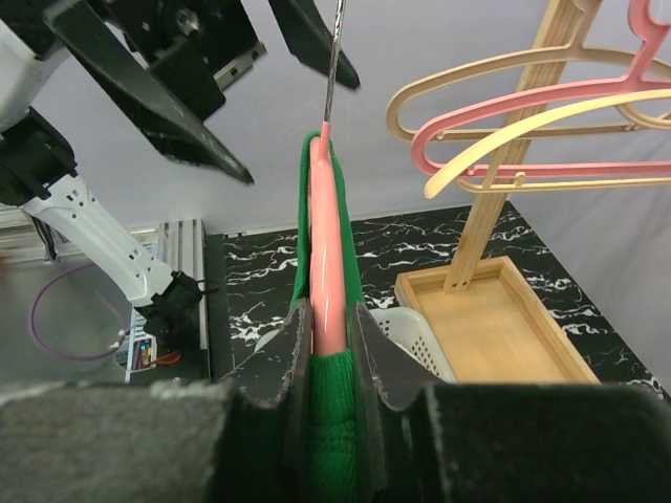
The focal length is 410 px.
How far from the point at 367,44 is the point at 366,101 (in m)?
0.108

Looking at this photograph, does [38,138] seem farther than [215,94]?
Yes

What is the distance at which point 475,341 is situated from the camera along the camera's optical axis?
731mm

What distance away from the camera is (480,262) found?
2.640 feet

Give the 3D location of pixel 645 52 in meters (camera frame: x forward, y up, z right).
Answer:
(0.379, 0.190, 0.285)

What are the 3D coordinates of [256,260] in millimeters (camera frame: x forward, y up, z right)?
(847, -9, -171)

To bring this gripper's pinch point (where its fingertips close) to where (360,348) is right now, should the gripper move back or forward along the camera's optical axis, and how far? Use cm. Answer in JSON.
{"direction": "back", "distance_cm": 5.1}

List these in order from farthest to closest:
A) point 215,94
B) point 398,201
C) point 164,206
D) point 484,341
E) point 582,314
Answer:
point 398,201
point 164,206
point 582,314
point 484,341
point 215,94

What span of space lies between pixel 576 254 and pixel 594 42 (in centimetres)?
39.6

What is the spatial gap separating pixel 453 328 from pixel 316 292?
0.651 meters

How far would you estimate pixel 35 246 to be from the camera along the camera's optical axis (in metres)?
0.836

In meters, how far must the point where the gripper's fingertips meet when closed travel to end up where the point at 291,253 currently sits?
0.724

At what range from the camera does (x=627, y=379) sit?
69.9 cm

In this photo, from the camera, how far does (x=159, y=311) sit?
592mm

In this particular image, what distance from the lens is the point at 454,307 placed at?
77.9cm

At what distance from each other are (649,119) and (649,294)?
456mm

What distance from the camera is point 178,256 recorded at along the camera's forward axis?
2.759ft

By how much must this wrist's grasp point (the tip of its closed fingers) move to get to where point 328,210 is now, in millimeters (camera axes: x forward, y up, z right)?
(25, 39, -3)

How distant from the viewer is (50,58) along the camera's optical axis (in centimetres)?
33.9

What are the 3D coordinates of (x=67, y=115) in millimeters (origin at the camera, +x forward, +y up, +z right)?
(707, 244, -474)

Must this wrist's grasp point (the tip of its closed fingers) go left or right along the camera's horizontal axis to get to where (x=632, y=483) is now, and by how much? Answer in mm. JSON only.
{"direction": "right", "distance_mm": 23}

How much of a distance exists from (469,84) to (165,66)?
28.97 inches

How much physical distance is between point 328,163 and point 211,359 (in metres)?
0.572

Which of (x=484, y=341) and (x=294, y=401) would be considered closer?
(x=294, y=401)

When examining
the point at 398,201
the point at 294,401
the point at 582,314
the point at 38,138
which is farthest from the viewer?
the point at 398,201

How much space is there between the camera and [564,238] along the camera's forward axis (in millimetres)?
864

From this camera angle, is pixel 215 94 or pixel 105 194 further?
pixel 105 194
